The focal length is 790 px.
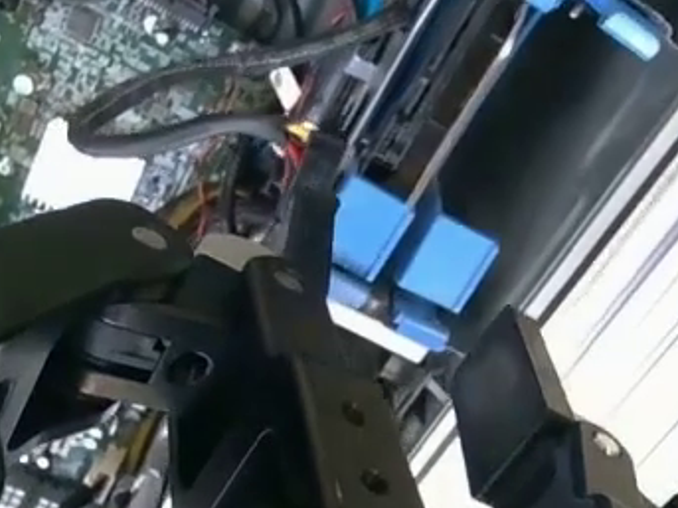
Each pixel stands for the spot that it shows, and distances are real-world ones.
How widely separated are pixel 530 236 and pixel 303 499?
19.2 centimetres

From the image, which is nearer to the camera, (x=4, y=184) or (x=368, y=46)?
(x=368, y=46)

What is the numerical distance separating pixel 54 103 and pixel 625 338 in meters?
0.31

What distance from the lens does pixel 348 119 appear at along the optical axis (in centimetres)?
24.2

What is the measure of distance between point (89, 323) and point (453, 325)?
15.9cm

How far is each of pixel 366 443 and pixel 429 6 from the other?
0.516 ft

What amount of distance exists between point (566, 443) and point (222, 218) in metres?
0.22

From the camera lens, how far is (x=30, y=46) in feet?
1.15

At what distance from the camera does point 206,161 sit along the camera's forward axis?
1.168 ft

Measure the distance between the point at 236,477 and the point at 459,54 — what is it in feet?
0.48

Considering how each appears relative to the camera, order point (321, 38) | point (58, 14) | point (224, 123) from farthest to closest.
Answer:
1. point (58, 14)
2. point (321, 38)
3. point (224, 123)

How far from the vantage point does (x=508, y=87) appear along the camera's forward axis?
1.170 ft

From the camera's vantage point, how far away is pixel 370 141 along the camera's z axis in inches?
8.90

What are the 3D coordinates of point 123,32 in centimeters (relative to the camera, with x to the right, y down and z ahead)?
(-9.1, -9.3, 34.5)

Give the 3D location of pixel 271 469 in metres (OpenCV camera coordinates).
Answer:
(-0.008, 0.025, 0.089)

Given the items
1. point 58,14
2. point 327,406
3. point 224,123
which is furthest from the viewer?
point 58,14

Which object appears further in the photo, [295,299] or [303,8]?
[303,8]

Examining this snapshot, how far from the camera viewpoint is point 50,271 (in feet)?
0.31

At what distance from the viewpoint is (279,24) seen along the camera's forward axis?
1.123ft

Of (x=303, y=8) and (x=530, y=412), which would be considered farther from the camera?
(x=303, y=8)

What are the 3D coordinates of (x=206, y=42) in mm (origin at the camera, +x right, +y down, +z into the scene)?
(-56, -89, 344)

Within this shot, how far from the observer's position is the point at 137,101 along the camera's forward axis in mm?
210

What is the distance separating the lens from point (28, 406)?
0.334ft
